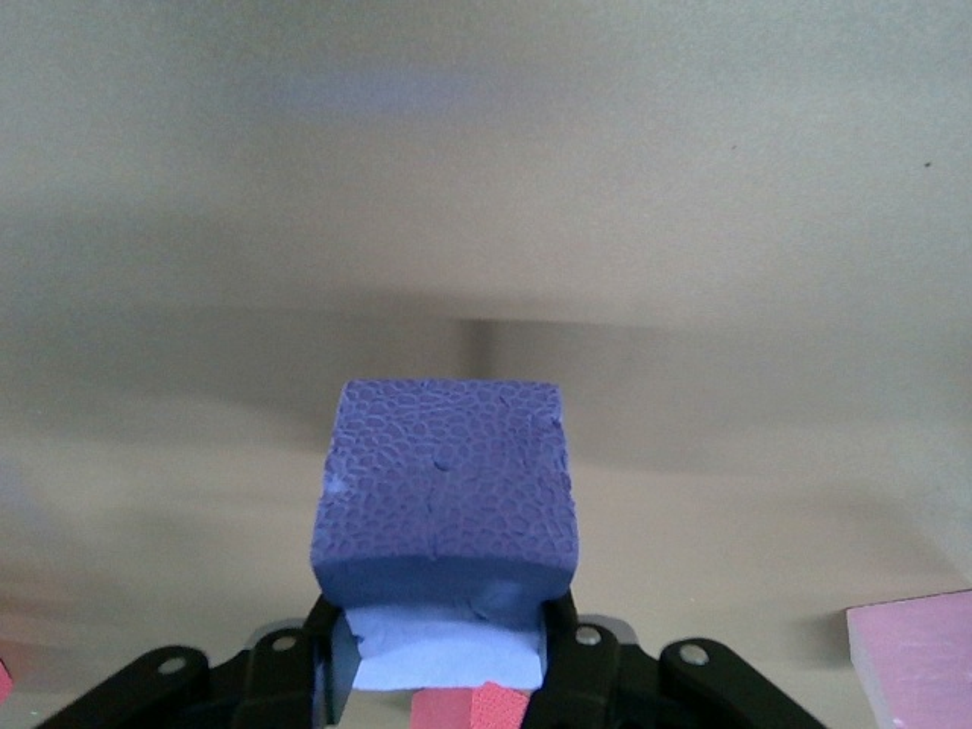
Input: To get the purple block near (447, 508) over to the pink block near (908, 644), would it have to move closer to the camera or farther from the camera?
[A] closer
[B] farther
Output: B
Input: To place the pink block near (908, 644) at the purple block near (447, 508), would a person move it down or up in the picture?
[A] up
[B] down
Output: A
Input: On the image's horizontal axis, does the purple block near (447, 508) fall left or right of the pink block near (908, 644)?
[A] right
[B] left
Output: B
Input: Is the width of the purple block near (447, 508) small enough for fingers that open to 3.3 inches?
[A] Yes
[B] No
Output: A
